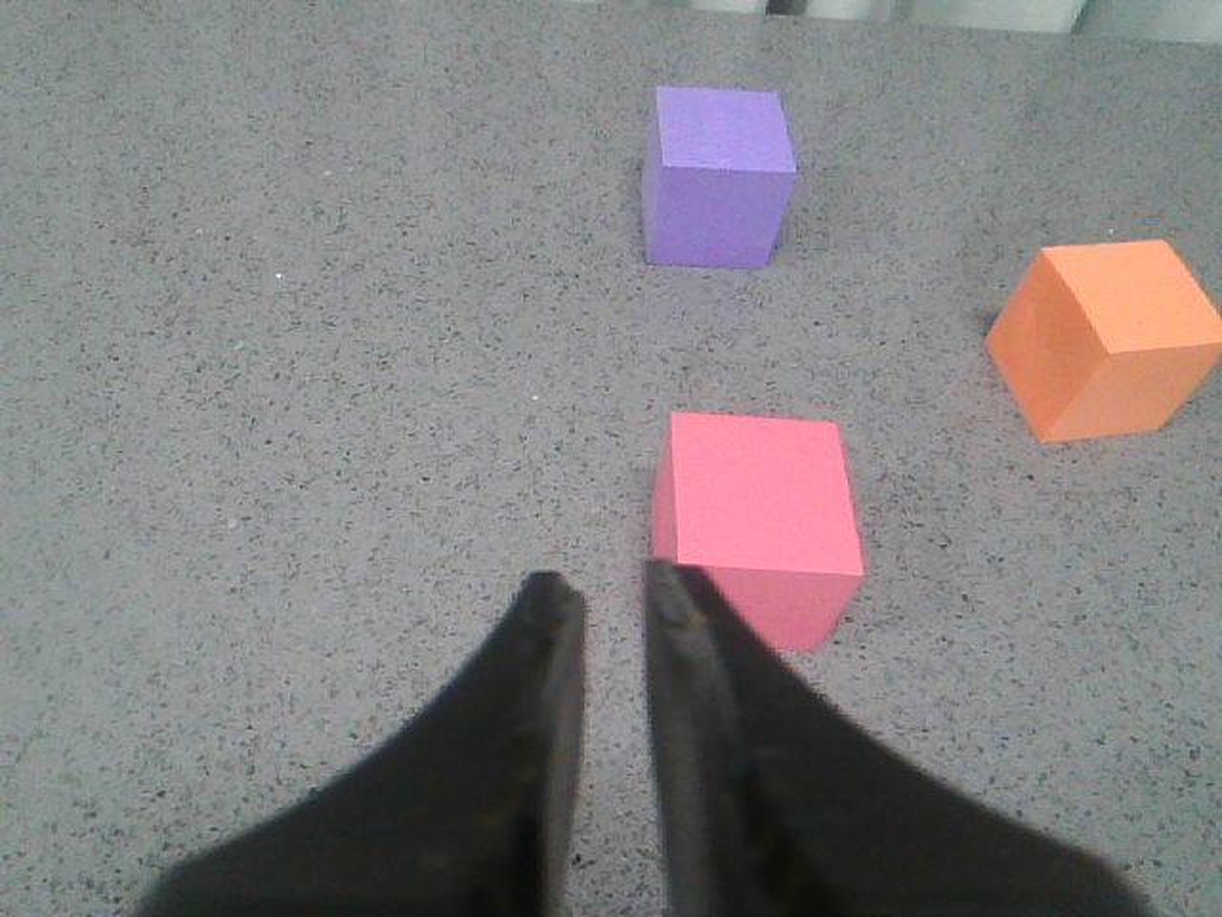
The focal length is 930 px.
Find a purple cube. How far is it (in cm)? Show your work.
Position in the image: (718, 176)
Opposite edges: (714, 264), (723, 90)
Size in pixels = √((723 − 714)² + (264 − 90)²) = 174 px
Real size ≈ 8.1 cm
Distance from the camera = focal length × real size ÷ size in pixels = 930 × 8.1 ÷ 174 = 43.3 cm
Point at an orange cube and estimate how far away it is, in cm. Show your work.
Position in the image: (1104, 339)
Opposite edges: (1097, 245), (1112, 432)
Size in pixels = √((1112 − 1097)² + (432 − 245)²) = 188 px
Real size ≈ 8.1 cm
Distance from the camera = focal length × real size ÷ size in pixels = 930 × 8.1 ÷ 188 = 40.1 cm
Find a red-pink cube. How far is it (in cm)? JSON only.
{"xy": [753, 501], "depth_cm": 30.9}
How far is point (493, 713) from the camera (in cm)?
8.3
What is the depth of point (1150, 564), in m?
0.382
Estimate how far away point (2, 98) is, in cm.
49.2
